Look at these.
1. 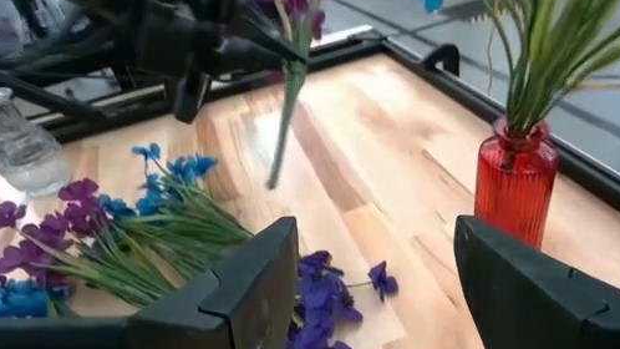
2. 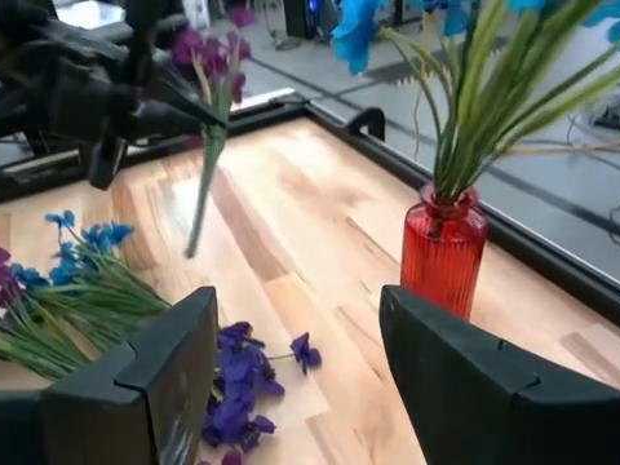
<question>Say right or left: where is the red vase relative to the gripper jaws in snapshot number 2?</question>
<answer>right</answer>
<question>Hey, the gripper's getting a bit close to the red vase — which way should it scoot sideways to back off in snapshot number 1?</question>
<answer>left</answer>
